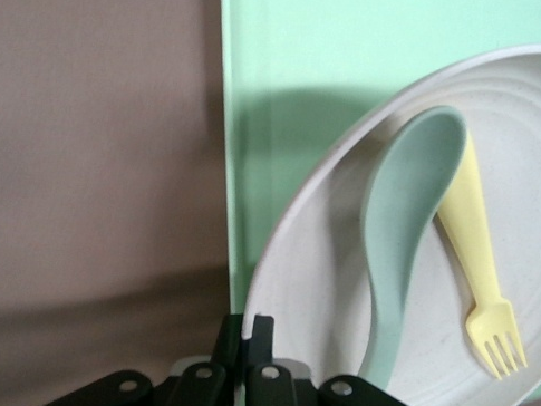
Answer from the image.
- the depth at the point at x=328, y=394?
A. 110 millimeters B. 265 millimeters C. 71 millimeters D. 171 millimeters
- A
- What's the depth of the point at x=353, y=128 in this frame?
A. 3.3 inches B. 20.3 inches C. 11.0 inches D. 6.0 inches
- D
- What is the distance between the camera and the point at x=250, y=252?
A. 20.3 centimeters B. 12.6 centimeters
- A
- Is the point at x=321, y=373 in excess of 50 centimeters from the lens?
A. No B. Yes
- A
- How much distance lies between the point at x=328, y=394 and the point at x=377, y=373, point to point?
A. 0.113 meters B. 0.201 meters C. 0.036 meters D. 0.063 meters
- A
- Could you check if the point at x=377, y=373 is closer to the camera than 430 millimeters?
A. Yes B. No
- A
